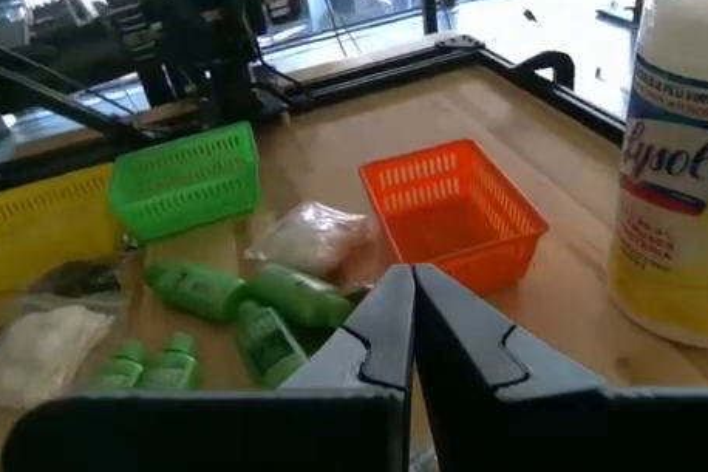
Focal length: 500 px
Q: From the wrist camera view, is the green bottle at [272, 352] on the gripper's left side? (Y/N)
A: Y
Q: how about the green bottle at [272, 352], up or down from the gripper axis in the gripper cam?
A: down
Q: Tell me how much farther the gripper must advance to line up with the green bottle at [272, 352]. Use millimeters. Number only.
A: 179
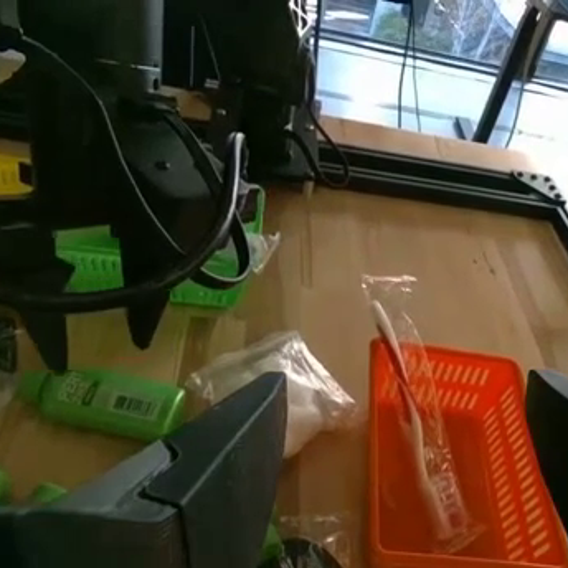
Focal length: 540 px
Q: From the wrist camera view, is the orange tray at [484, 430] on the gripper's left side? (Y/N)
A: N
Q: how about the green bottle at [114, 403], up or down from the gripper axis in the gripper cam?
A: down
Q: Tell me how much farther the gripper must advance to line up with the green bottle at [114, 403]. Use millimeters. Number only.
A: 188
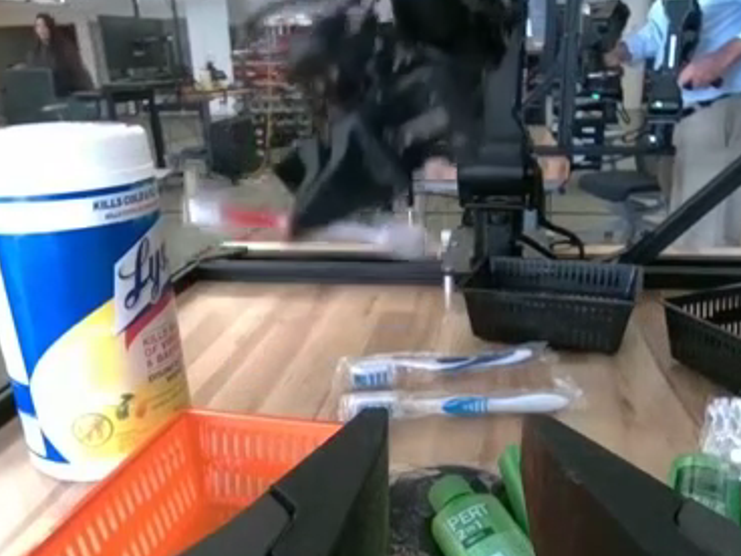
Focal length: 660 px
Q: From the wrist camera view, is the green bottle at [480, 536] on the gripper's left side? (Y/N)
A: N
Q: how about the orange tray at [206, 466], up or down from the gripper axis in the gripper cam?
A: down
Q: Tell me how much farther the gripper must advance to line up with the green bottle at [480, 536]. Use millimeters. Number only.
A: 167
